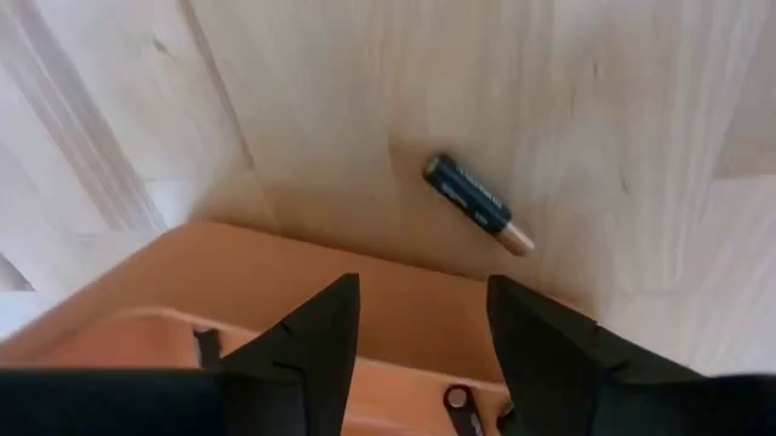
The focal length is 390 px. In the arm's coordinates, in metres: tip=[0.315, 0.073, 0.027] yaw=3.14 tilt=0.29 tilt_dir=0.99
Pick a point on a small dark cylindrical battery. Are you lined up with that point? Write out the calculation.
Small dark cylindrical battery: pixel (445, 175)
Spot straight below the gripper: (435, 221)
Offset right in the image ≈ 0.002 m
Offset up in the image ≈ 0.022 m
Image right, in the arm's axes = (cos(yaw), sin(yaw)) = (cos(3.14), sin(3.14)) = (-1.000, 0.002)
Image up, in the arm's axes = (-sin(yaw), cos(yaw)) = (-0.002, -1.000)
Move = offset right · image right + offset up · image up = 0.002 · (-1.000, 0.002) + 0.022 · (-0.002, -1.000) = (-0.002, -0.022) m
New position = tip + move = (0.315, 0.073) + (-0.002, -0.022) = (0.313, 0.051) m
Distance to move = √((-0.002)² + (-0.022)²) = 0.022 m
Lined up (within 0.02 m)? 0.022 ≥ 0.02, so no
